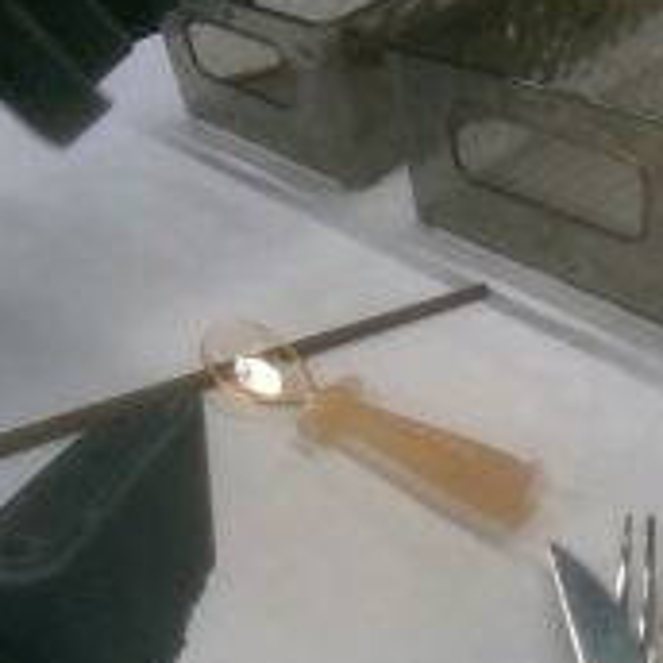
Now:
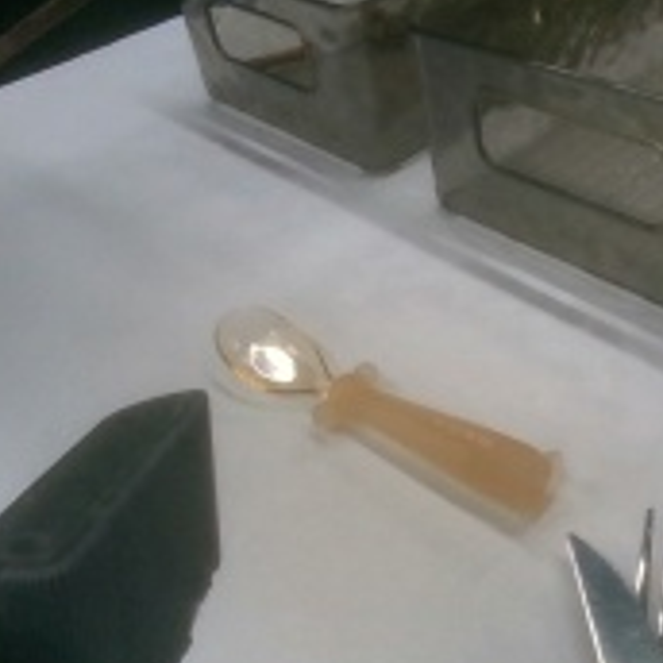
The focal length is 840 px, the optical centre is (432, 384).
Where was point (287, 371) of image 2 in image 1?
[272, 383]
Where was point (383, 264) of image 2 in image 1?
[363, 277]
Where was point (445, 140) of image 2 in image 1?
[422, 155]
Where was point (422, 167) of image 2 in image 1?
[399, 182]
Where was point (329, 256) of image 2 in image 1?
[310, 270]
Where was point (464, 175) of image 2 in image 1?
[442, 189]
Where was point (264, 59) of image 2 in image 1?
[242, 75]
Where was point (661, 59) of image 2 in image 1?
[635, 72]
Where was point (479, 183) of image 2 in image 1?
[457, 196]
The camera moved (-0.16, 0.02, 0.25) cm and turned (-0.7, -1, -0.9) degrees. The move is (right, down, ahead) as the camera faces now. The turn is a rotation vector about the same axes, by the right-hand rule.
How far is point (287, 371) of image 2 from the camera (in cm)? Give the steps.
Match in image 1: (272, 383)
Lens distortion: small
Corrected for the turn = (272, 383) rotated by (0.7, 1, 0.9) degrees = (287, 370)
Parallax in y = 370 - 371 = -1 px, too small to triangulate
Depth ≈ 29.0 cm
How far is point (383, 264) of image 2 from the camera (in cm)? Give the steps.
Match in image 1: (363, 277)
Lens distortion: small
Corrected for the turn = (363, 277) rotated by (0.7, 1, 0.9) degrees = (379, 266)
Parallax in x = 379 - 383 = -4 px, too small to triangulate
Depth ≈ 32.8 cm
